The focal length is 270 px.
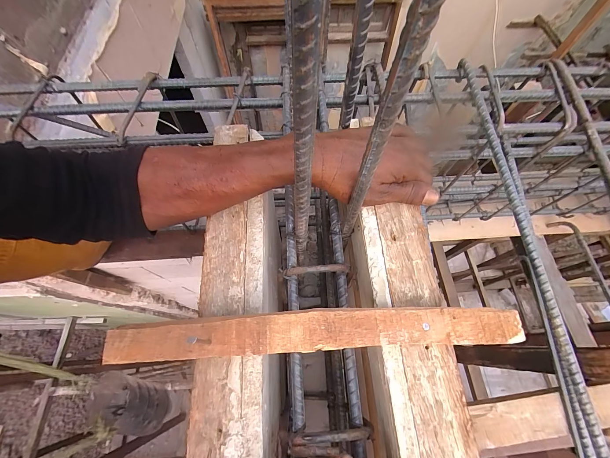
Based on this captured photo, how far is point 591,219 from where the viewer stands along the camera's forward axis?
70.5cm

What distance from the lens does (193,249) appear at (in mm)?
700

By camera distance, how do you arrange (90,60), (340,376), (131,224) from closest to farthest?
(131,224)
(340,376)
(90,60)

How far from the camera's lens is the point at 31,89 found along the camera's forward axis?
0.420 m

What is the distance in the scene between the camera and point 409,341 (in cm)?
21.3

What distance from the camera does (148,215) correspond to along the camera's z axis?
0.258 metres

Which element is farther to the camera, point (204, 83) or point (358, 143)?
point (204, 83)

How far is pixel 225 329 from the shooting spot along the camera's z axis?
0.220 m

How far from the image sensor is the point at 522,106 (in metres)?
0.674

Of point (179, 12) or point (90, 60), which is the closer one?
point (90, 60)

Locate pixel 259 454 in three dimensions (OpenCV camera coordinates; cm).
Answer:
(-3.7, 18.0, 21.2)

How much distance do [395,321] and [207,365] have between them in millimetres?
166

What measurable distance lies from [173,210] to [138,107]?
0.250 meters

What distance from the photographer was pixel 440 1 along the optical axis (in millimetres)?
103

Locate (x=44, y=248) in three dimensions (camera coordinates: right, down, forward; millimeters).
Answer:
(-425, 32, 433)

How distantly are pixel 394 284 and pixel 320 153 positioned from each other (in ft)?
0.454

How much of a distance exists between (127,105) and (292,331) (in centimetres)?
41.1

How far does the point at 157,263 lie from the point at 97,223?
2.908ft

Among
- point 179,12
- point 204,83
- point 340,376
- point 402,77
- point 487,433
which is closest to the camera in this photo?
point 402,77

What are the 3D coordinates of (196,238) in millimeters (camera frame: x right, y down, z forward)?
(-282, 25, 690)

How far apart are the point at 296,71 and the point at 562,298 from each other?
894 millimetres

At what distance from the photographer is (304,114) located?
146mm

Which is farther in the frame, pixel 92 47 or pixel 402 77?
pixel 92 47
